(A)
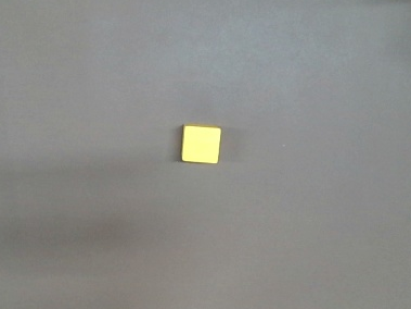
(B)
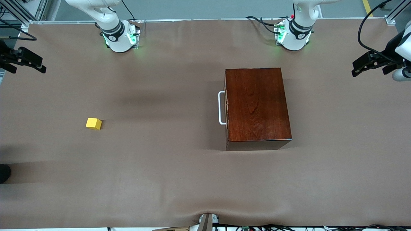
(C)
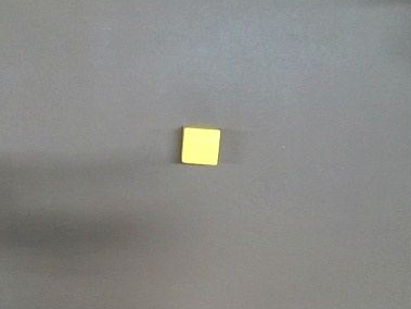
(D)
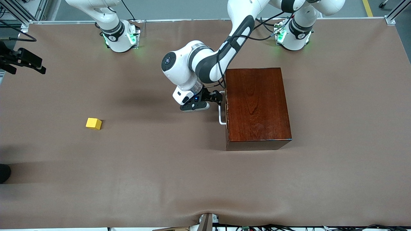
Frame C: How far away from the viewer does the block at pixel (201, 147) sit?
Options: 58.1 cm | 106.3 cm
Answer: 58.1 cm
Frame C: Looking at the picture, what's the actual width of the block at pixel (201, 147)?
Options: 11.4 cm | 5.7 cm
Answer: 5.7 cm
